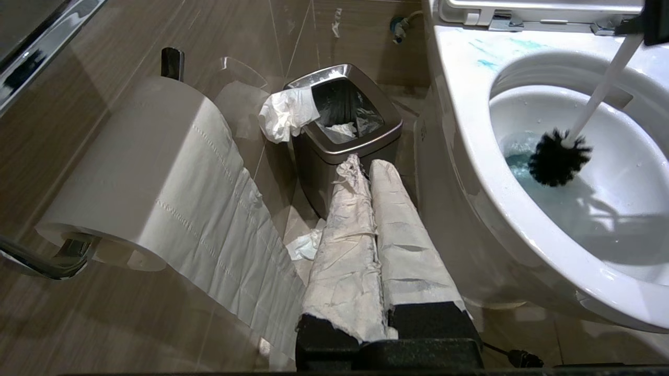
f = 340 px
Does point (x=72, y=321) appear closer to the camera than point (x=38, y=54) in this picture? (Y/N) N
Depth of point (x=211, y=206) from the viewer? Use meters. about 0.231 m
Point (x=512, y=186) to point (x=590, y=224), how far? Use meters. about 0.236 m
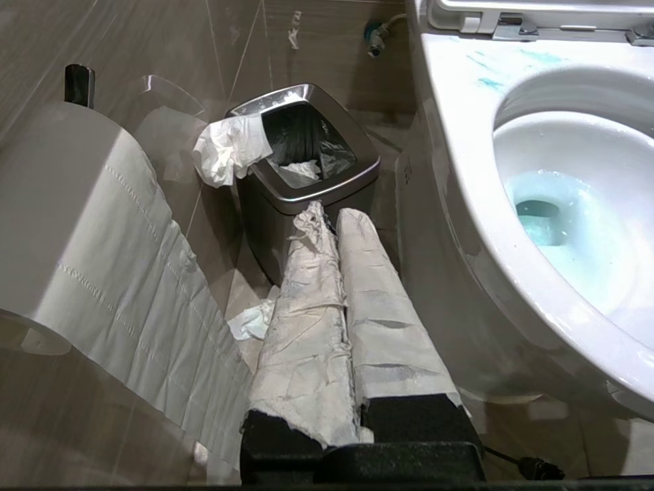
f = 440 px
Does point (x=270, y=225) appear closer to the camera than point (x=152, y=281) in this picture? (Y/N) N
Depth of point (x=191, y=374) from the viewer? Use meters. about 0.318 m
Point (x=186, y=390) to point (x=270, y=225), how far? Use meters. about 0.362 m
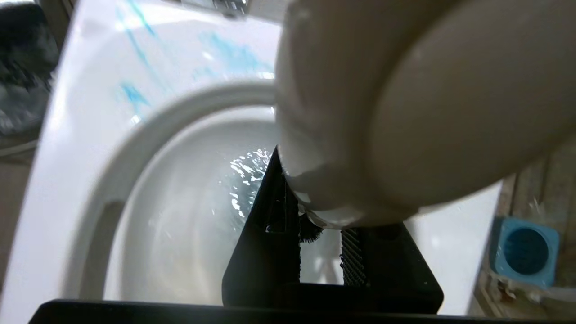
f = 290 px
Does point (x=49, y=278) appear closer to the camera than point (x=493, y=260) in this picture? (Y/N) Y
Depth of point (x=145, y=95) from the viewer? Use meters. about 0.238 m
Point (x=44, y=30) to point (x=493, y=260), how far? Use meters. about 0.795 m
